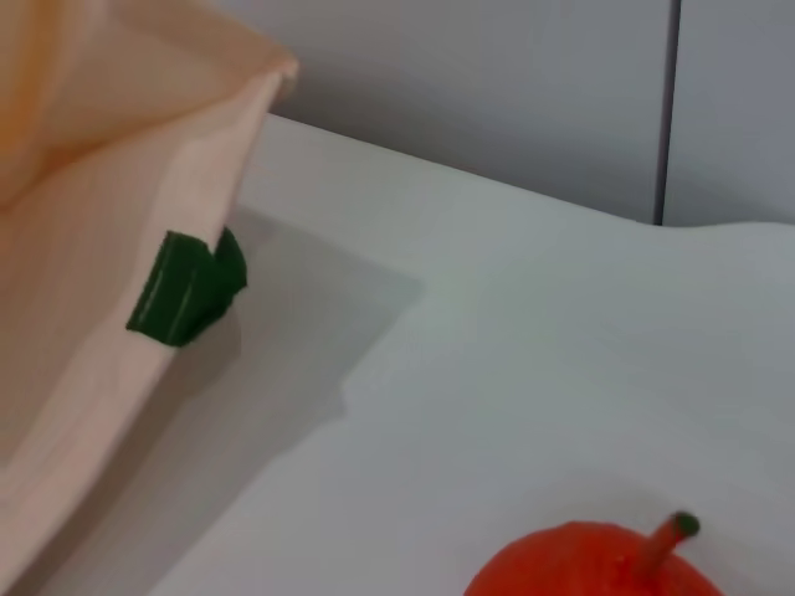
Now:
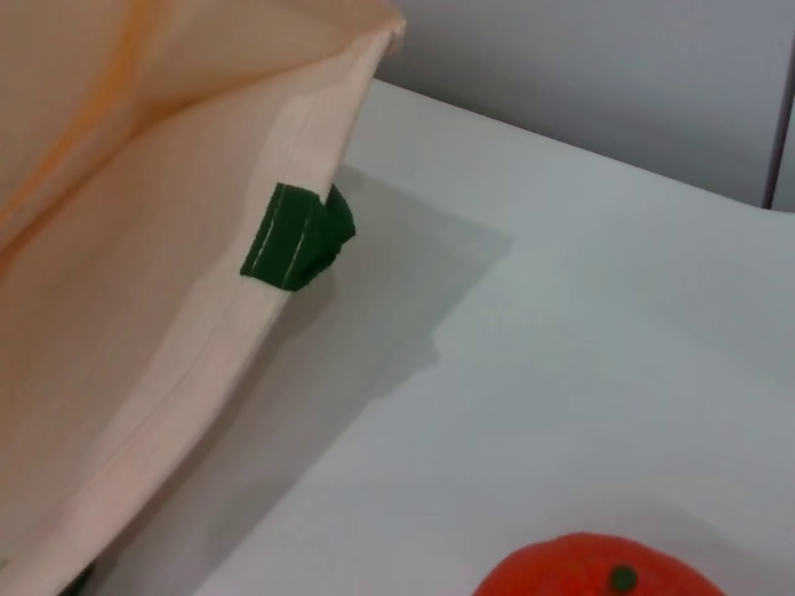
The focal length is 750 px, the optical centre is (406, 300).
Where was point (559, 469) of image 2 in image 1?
[457, 511]
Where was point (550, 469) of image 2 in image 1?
[448, 512]
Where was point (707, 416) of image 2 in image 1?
[602, 448]
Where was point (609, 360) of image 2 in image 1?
[506, 397]
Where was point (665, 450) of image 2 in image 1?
[562, 484]
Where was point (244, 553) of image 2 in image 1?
out of view
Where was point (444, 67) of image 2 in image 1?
[346, 119]
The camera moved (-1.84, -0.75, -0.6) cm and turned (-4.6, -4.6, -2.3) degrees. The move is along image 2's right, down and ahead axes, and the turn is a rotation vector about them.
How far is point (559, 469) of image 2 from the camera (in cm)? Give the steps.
Same point in image 1: (457, 511)
Lens distortion: small
Corrected for the turn = (457, 511) rotated by (4.6, 4.6, 2.3) degrees = (509, 452)
Shift in x = 509 − 559 = -50 px
Pixels from centre = 509 − 406 = 103 px
Depth = (focal length × move right − pixels from centre × move ahead) / shift = (750 × (-1.84) − 103 × (-0.6)) / (-50) = (-1380 − (-61.8)) / (-50) = -1318.2 / (-50) = 26.4 cm
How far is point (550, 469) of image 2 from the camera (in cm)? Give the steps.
Same point in image 1: (448, 512)
Lens distortion: small
Corrected for the turn = (448, 512) rotated by (4.6, 4.6, 2.3) degrees = (500, 452)
Shift in x = 500 − 550 = -50 px
Pixels from centre = 500 − 406 = 94 px
Depth = (focal length × move right − pixels from centre × move ahead) / shift = (750 × (-1.84) − 94 × (-0.6)) / (-50) = (-1380 − (-56.4)) / (-50) = -1323.6 / (-50) = 26.5 cm
